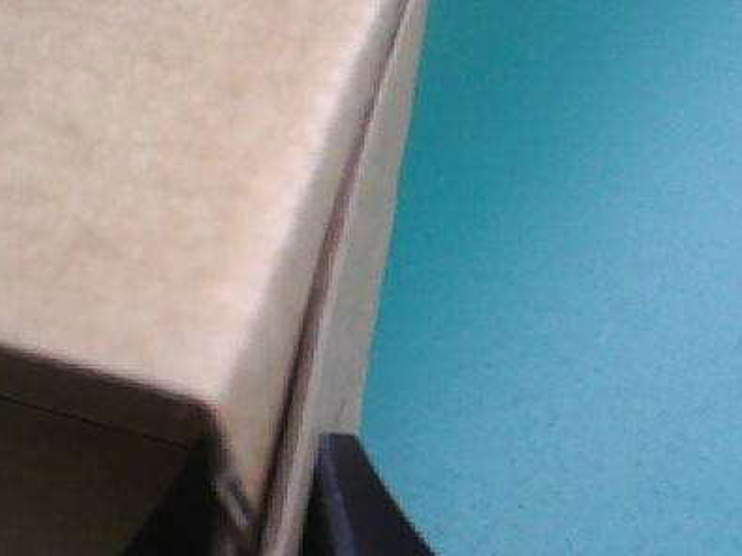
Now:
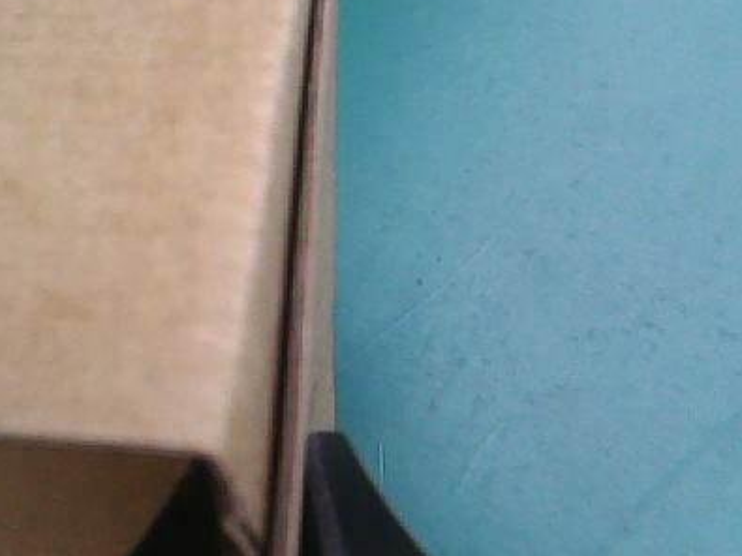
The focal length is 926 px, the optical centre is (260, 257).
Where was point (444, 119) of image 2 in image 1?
[517, 432]
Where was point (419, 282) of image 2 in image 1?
out of view
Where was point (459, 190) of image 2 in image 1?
[526, 512]
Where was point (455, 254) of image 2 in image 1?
out of view
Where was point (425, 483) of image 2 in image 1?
out of view
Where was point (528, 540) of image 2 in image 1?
out of view
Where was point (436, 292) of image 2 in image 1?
out of view
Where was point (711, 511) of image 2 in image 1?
out of view
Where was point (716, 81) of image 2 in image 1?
out of view
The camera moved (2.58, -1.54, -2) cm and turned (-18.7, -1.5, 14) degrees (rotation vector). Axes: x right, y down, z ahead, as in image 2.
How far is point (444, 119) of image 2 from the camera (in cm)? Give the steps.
Match in image 1: (517, 432)
Lens distortion: small
With the camera's turn undone = (517, 432) rotated by (18.7, 1.5, -14) degrees = (542, 59)
Shift in x = 542 − 444 = 98 px
Pixels from centre = 542 − 260 = 282 px
Depth = (focal length × move right − pixels from centre × move ahead) / shift = (926 × 2.58 − 282 × (-2)) / 98 = (2389.08 − (-564)) / 98 = 2953.08 / 98 = 30.1 cm
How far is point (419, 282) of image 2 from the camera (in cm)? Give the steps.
Match in image 1: out of view, so can't triangulate
Depth ≈ 28.4 cm
